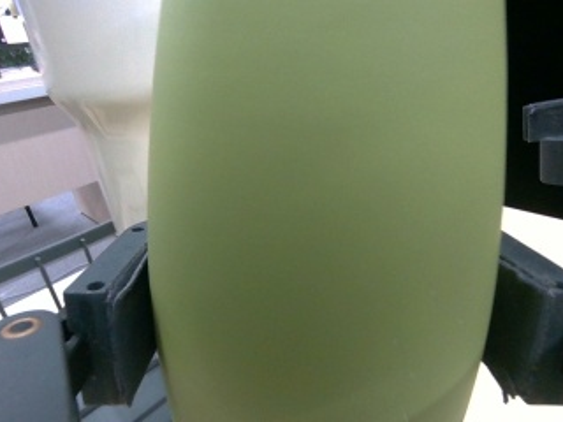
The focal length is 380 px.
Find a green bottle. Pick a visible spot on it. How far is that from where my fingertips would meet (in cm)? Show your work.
Where the fingertips would meet: pixel (308, 236), depth: about 11.4 cm
Green bottle: pixel (326, 146), depth: about 5.1 cm
Forward = object depth - fingertip depth = 5.1 - 11.4 = -6.3 cm
Right of the fingertips: about -0.3 cm
Down from the fingertips: about -1.6 cm
Total distance = sqrt(forward^2 + right^2 + down^2) = sqrt((-6.3)^2 + (-0.3)^2 + (-1.6)^2) = 6.5 cm
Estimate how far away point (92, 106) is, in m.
0.170
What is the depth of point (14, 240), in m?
1.853
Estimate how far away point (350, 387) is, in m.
0.060
